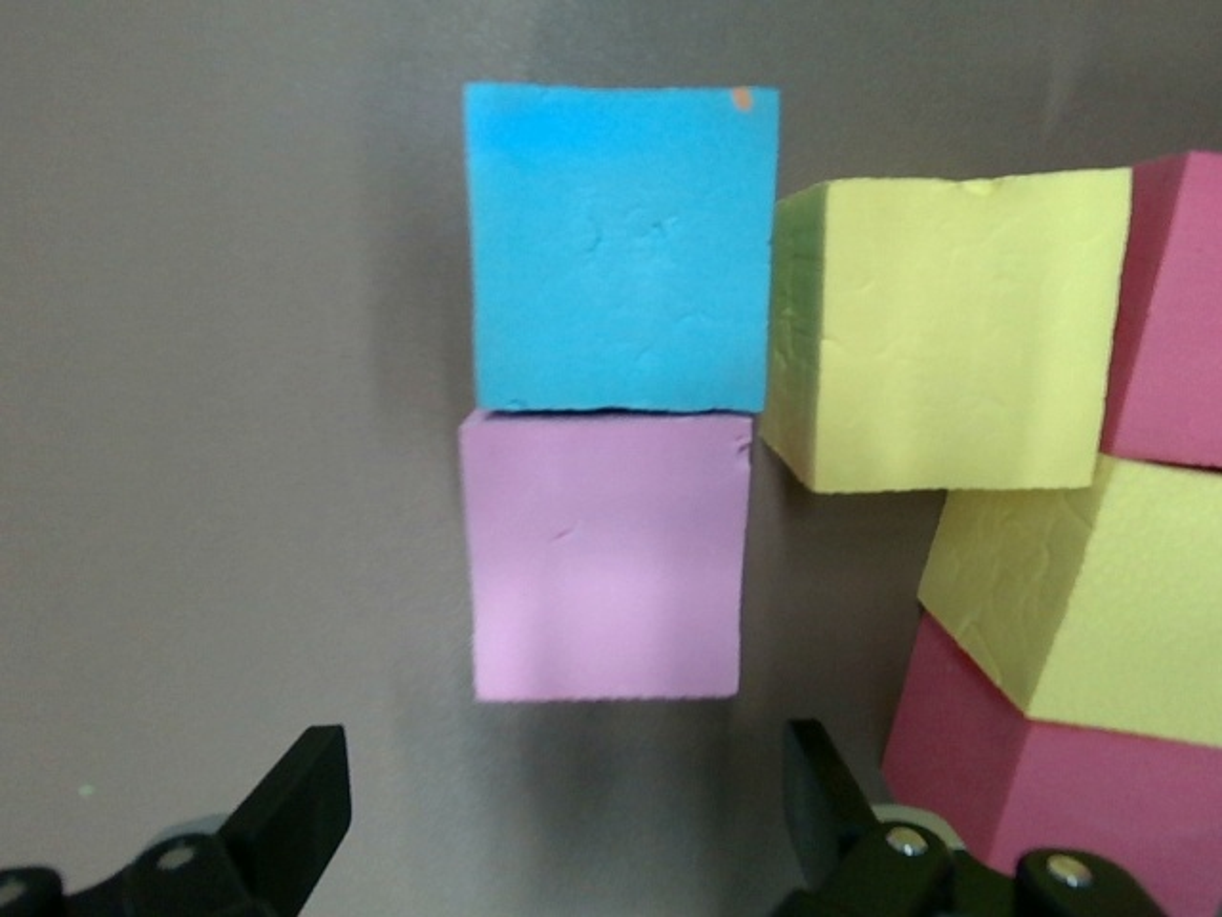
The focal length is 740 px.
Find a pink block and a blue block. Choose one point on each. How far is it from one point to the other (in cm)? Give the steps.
Pink block: pixel (604, 516), depth ≈ 14.6 cm
Blue block: pixel (621, 201), depth ≈ 13.4 cm
Offset in the image plane ≈ 5.8 cm
Depth offset = 14.6 − 13.4 = 1.2 cm
Straight-line distance = √(offset in the image plane² + depth offset²) = √(5.8² + 1.2²) = 5.9 cm
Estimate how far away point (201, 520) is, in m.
0.22
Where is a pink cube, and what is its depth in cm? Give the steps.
Pixel: (1165, 405)
Opposite edges: (1161, 159), (1161, 461)
Size in pixels = 461 − 159 = 302 px
Actual size ≈ 5.8 cm
Depth = focal length × actual size ÷ size in pixels = 740 × 5.8 ÷ 302 = 14.2 cm
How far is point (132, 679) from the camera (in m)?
0.23
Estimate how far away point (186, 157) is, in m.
0.19
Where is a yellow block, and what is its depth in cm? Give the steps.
Pixel: (944, 310)
Opposite edges: (943, 181), (949, 487)
Size in pixels = √((949 − 943)² + (487 − 181)²) = 306 px
Actual size ≈ 5.9 cm
Depth = focal length × actual size ÷ size in pixels = 740 × 5.9 ÷ 306 = 14.3 cm
